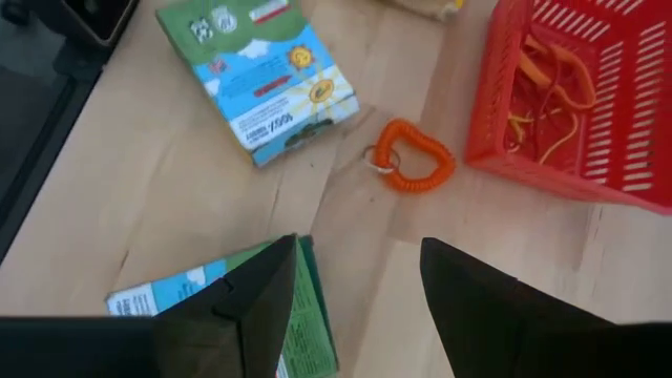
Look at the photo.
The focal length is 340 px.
* **the orange coil - width (centimeters):** 5.0
